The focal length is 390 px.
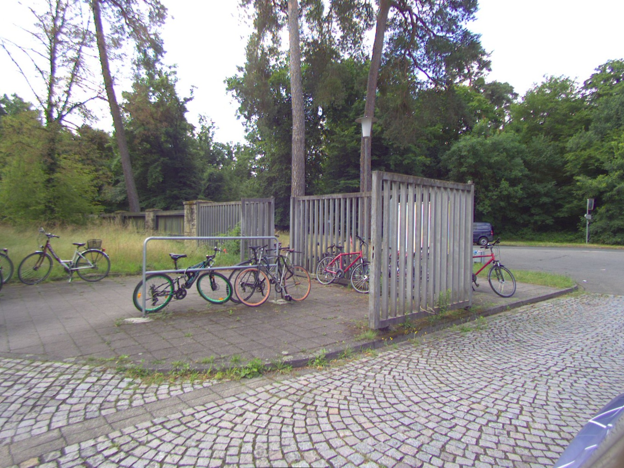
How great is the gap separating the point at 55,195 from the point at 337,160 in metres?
25.1

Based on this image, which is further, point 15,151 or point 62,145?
point 15,151

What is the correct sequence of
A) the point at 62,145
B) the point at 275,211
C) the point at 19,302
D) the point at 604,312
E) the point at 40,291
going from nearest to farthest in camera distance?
the point at 19,302 < the point at 40,291 < the point at 604,312 < the point at 275,211 < the point at 62,145

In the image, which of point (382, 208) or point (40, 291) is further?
point (40, 291)

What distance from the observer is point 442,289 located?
20.9 ft

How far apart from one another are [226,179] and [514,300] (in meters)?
42.3

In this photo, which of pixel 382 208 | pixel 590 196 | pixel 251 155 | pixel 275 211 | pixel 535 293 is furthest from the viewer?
pixel 251 155

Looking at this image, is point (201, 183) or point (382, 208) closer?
point (382, 208)

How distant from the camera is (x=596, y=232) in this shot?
40.2 metres

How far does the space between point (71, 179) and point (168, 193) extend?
70.2ft

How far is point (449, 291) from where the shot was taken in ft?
21.3

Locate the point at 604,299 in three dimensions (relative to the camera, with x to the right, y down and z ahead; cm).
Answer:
(677, 146, 940)

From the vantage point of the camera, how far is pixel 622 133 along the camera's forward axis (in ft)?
128

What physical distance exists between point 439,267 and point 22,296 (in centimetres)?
730

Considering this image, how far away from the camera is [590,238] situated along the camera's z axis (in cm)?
4001

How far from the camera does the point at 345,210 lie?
31.2ft

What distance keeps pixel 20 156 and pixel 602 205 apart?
4853 centimetres

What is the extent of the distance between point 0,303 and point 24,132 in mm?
18859

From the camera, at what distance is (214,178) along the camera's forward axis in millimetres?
44280

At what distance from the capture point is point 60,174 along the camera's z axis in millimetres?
21908

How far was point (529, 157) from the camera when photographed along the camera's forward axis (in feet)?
145

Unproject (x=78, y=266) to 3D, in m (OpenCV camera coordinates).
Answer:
(-5.18, 0.70, 8.31)

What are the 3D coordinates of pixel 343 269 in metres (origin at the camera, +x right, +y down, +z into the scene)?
(0.73, 0.80, 9.14)
